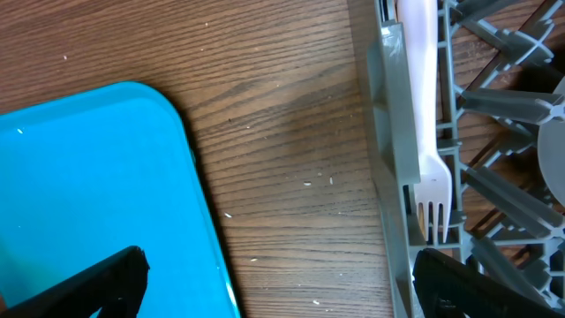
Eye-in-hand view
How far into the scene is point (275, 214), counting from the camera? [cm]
25.4 cm
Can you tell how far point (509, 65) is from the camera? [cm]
16.9 cm
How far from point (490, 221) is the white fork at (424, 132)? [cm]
10.1 cm
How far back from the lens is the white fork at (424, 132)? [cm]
17.4 cm
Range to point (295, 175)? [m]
0.241 m
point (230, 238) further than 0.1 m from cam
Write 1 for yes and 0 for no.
1
